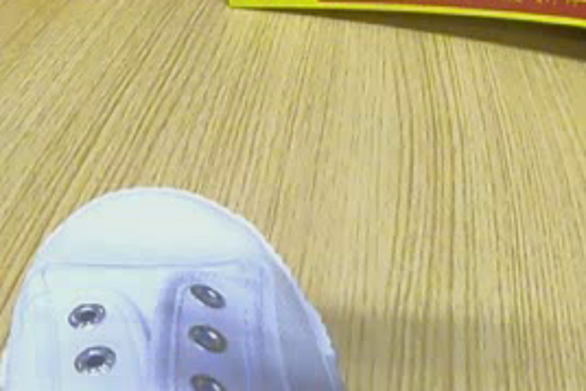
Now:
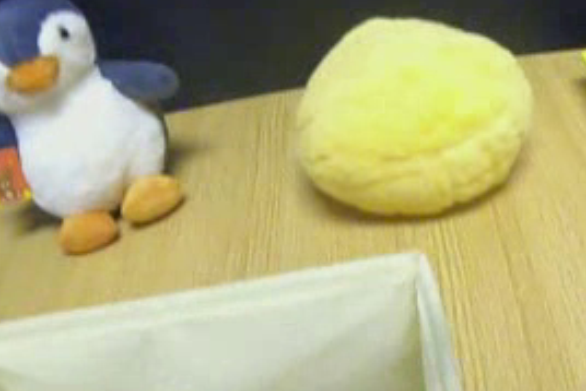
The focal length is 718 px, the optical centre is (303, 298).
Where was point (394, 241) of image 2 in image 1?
out of view
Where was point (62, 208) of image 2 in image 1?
out of view
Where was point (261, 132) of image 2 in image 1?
out of view
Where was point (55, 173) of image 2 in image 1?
out of view
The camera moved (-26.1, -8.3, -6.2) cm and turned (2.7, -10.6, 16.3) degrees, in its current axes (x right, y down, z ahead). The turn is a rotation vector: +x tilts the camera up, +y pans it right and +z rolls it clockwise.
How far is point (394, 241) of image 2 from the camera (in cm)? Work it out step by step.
Match in image 1: out of view, so can't triangulate
Depth ~ 48.0 cm
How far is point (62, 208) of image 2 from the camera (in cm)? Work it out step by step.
Match in image 1: out of view, so can't triangulate
Depth ~ 53.0 cm
